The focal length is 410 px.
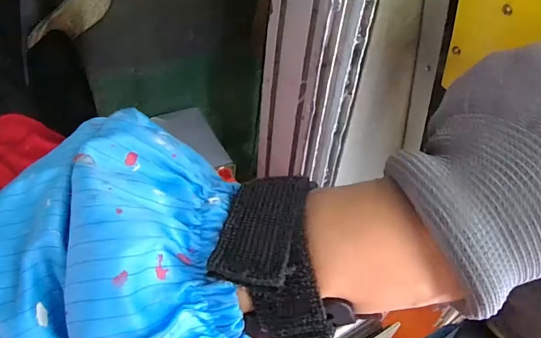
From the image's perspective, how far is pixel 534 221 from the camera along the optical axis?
0.104 m

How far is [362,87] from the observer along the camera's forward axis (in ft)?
1.079

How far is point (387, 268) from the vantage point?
0.117m

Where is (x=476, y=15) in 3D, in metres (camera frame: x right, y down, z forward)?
(0.148, -0.109, 0.257)

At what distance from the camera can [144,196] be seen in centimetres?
13.2

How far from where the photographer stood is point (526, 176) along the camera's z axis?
10.7cm

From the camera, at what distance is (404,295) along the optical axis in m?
0.119

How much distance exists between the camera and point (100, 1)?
2.728 feet

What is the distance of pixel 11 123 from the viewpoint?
0.420 meters

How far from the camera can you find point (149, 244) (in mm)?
119
